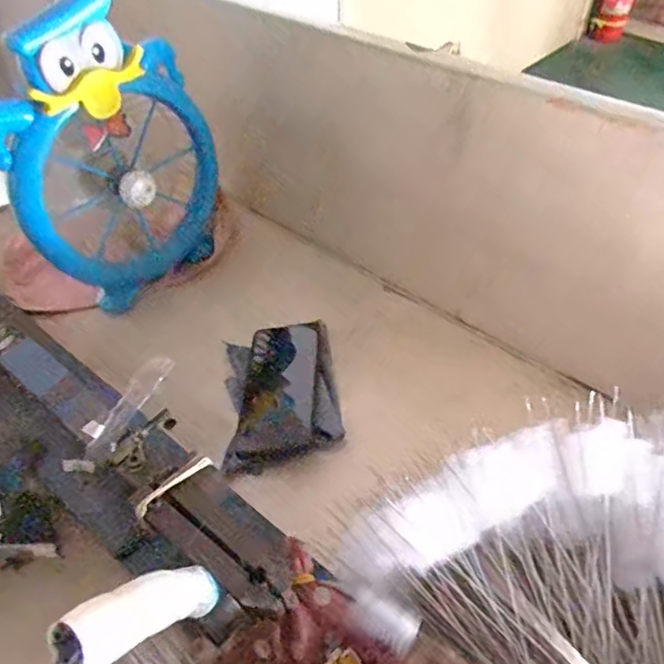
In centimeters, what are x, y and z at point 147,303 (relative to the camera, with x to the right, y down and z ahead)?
(-22.8, -3.4, 72.7)

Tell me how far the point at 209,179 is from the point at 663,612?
630 millimetres

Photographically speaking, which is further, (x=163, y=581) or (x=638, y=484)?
(x=638, y=484)

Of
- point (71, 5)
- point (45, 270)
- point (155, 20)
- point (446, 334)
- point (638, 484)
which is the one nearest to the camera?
point (638, 484)

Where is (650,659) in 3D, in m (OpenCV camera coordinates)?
(0.208, 0.214, 0.379)

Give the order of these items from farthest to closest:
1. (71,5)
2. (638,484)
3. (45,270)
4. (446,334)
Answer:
(45,270)
(446,334)
(71,5)
(638,484)

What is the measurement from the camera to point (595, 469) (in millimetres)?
379

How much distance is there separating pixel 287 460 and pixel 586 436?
10.77 inches

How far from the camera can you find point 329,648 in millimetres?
390

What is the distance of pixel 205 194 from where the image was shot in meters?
0.741

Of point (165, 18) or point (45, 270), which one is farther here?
point (45, 270)

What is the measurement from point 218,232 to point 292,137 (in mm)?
145

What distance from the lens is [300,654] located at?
38.9 centimetres

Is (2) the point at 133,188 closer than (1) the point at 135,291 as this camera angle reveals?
Yes

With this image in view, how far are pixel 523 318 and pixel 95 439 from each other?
455 mm

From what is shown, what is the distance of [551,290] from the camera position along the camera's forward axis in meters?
0.623

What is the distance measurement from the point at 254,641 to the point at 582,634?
0.721 ft

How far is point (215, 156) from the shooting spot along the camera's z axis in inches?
28.38

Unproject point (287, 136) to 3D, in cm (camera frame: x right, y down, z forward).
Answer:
(-5.2, -22.8, 70.0)

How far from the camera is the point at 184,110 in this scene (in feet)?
2.217

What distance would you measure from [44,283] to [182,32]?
38.6 centimetres

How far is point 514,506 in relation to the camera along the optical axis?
38.6 cm

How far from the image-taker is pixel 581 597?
0.386 m
